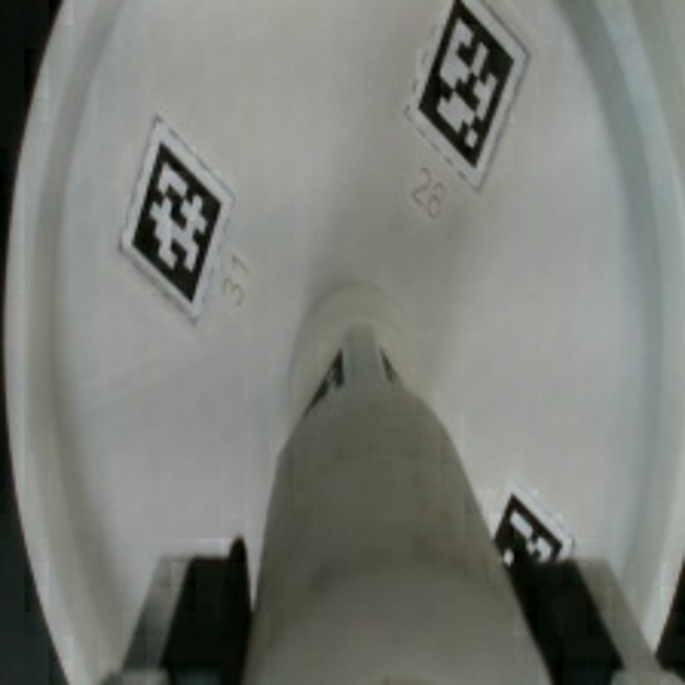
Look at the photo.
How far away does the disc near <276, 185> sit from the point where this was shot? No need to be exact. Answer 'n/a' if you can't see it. 143 millimetres
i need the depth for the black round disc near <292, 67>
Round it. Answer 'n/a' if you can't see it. n/a
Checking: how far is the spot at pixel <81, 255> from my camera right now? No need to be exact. 143 millimetres
